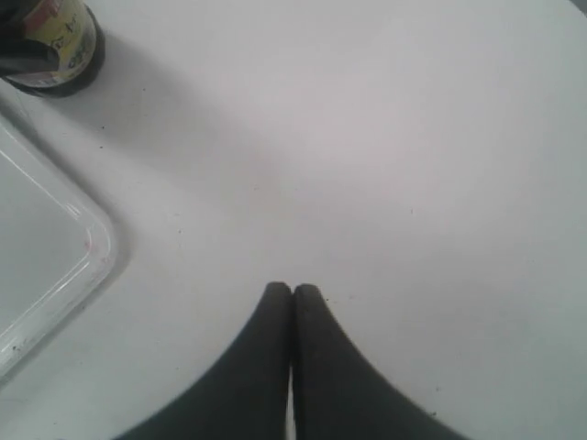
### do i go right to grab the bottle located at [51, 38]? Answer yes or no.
no

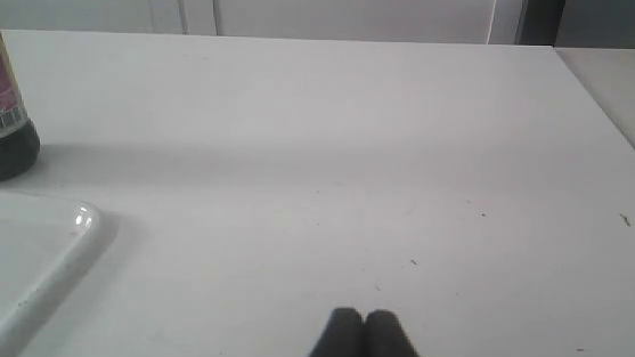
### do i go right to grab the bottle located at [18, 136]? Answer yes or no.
no

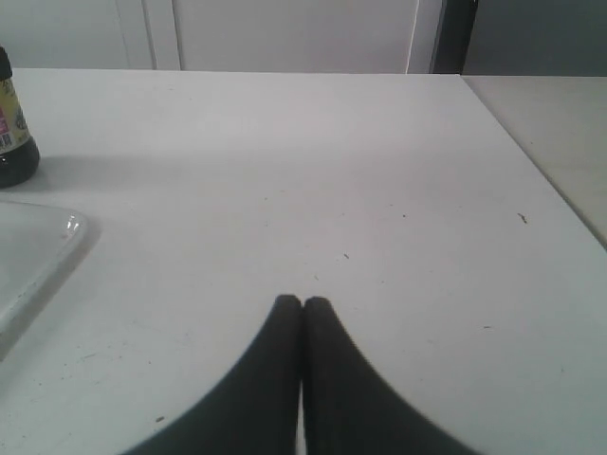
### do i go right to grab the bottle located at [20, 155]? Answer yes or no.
no

